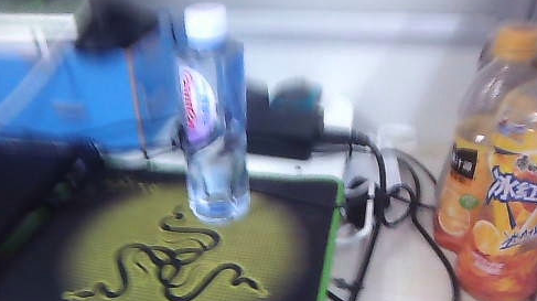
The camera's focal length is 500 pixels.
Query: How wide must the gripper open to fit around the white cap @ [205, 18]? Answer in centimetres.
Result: 3.1 cm
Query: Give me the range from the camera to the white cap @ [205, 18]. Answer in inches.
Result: 14.7 in
